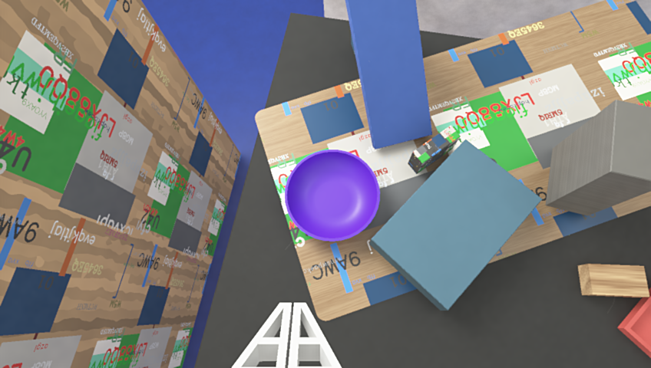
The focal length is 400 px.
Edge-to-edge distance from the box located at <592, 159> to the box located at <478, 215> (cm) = 2.0
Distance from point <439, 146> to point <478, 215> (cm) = 9.0
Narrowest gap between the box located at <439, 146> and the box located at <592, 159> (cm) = 12.0
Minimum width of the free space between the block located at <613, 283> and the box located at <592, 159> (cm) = 5.9
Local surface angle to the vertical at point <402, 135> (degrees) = 50
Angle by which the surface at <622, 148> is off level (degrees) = 0
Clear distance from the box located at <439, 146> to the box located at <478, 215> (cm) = 0.6
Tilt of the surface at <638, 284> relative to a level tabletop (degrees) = 0
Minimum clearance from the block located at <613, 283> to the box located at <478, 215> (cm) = 8.1
